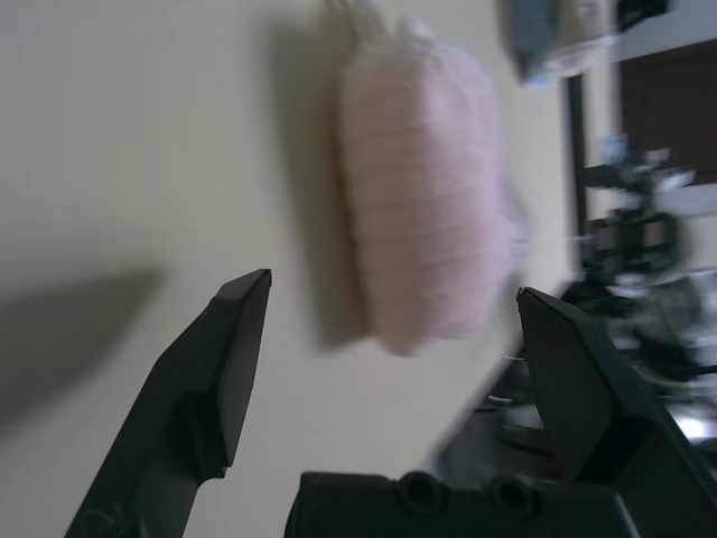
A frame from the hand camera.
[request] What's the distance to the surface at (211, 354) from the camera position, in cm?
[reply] 8.5 centimeters.
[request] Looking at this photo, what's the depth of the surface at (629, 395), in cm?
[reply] 8.3 centimeters.
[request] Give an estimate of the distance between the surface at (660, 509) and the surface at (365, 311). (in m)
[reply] 0.163 meters.
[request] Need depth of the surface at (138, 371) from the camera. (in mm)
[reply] 138 millimeters.
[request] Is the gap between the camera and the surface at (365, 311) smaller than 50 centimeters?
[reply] Yes.
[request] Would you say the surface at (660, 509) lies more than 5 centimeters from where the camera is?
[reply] Yes.
